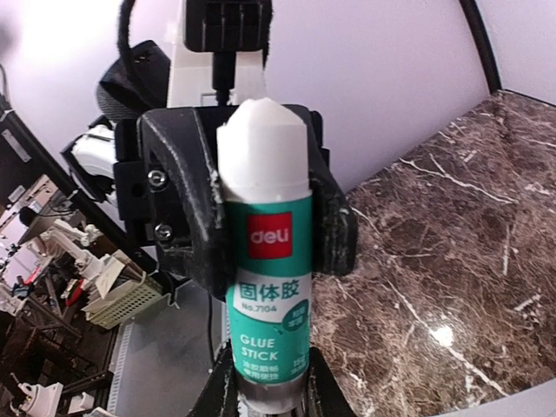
which one is more distant point (x=195, y=89) or point (x=403, y=59)
Use a full sentence. Depth comparison of point (x=195, y=89) and point (x=403, y=59): the farther is point (x=403, y=59).
Depth-wise, which is further back, point (x=144, y=161) or point (x=512, y=301)? Use a full sentence. Between point (x=144, y=161) and point (x=512, y=301), the one lying at greater depth is point (x=512, y=301).
Assess if point (x=500, y=186) is at a larger distance from the camera than point (x=411, y=22). no
camera to point (x=397, y=310) distance pls
(in cm) A rough figure will do. Use a full sentence. From where the picture was taken, point (x=397, y=310) is about 37 cm away.
